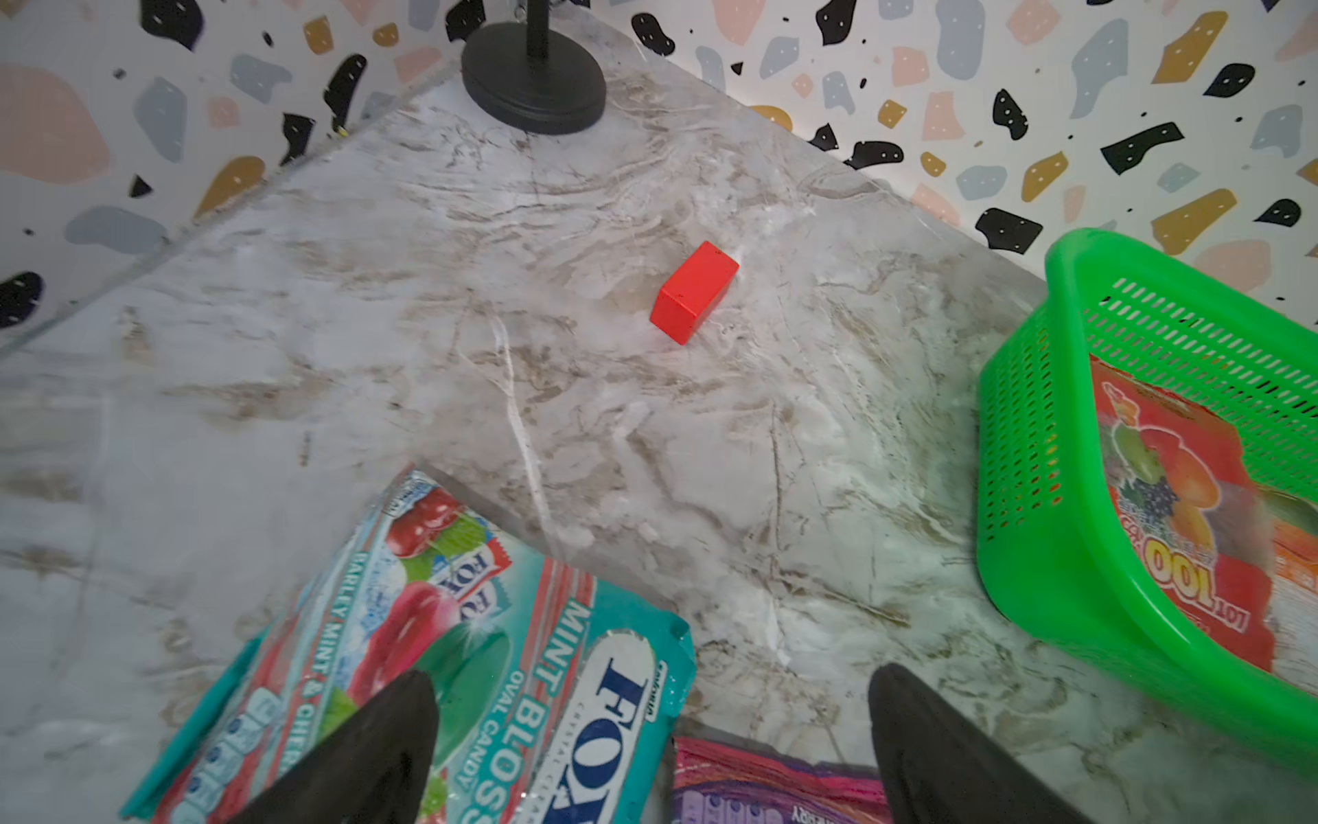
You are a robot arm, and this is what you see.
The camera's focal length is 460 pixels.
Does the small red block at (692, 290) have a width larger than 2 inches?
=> No
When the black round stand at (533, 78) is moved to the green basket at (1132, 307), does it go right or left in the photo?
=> right
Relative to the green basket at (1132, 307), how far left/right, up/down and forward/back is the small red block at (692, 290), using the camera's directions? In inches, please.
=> left by 11.5, up by 0.1 and back by 1.0
